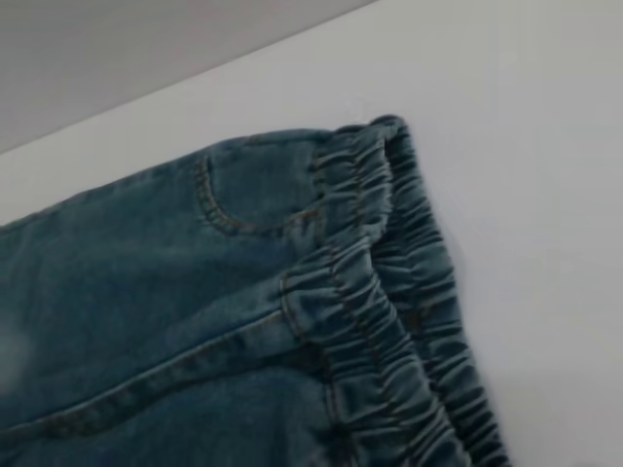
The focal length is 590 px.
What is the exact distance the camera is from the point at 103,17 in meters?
0.395

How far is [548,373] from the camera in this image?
0.765 ft

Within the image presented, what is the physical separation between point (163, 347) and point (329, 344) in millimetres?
85

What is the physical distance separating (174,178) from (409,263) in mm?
187

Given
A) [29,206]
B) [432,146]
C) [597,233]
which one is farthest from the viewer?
[29,206]

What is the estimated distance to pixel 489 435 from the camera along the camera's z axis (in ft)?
0.748

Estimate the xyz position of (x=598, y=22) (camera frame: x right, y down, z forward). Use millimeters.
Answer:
(146, -111, 311)

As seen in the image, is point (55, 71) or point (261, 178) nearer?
point (261, 178)

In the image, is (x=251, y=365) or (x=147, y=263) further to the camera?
(x=147, y=263)

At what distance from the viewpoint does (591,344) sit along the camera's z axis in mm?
232

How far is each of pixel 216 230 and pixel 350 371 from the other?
0.132 m

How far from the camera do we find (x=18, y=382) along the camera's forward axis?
357 millimetres

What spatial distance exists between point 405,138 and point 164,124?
198 millimetres

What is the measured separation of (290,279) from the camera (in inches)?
10.36

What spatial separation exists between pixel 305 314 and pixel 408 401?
0.057m

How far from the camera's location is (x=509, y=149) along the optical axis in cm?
29.4

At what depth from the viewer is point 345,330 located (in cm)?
25.6

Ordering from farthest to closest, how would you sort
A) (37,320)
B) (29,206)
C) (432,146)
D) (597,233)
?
(29,206) > (37,320) > (432,146) > (597,233)

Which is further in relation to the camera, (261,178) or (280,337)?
(261,178)

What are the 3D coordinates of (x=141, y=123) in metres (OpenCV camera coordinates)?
(-0.132, -0.084, 0.445)

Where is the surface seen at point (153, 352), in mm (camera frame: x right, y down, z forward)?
(-81, 58, 290)

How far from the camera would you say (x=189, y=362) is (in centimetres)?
28.0

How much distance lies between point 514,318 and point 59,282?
28.3cm
